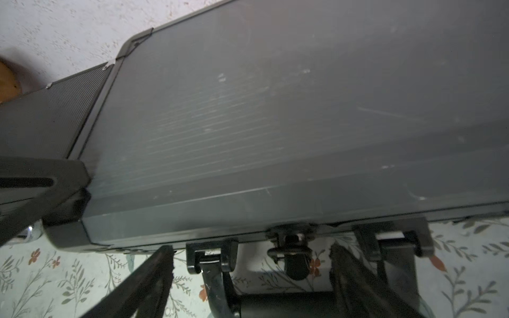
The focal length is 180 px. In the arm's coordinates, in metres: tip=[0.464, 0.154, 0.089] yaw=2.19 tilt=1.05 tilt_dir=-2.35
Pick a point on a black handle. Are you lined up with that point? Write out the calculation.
Black handle: pixel (275, 305)
Where the gripper would land if it went straight down: (276, 264)
Error right in the picture ≈ 0.001 m
Error up in the picture ≈ -0.024 m
Picture right, in the arm's axes = (cos(yaw), sin(yaw)) = (cos(2.19), sin(2.19)) = (-0.580, 0.814)
Picture up, in the arm's axes = (-sin(yaw), cos(yaw)) = (-0.814, -0.580)
Move = error right × picture right + error up × picture up = 0.001 × (-0.580, 0.814) + (-0.024) × (-0.814, -0.580) = (0.019, 0.015) m
Target = tip + move = (0.464, 0.154) + (0.019, 0.015) = (0.483, 0.169) m
Distance to move = √(0.019² + 0.015²) = 0.024 m
Lined up (within 0.02 m)? 0.024 ≥ 0.02, so no
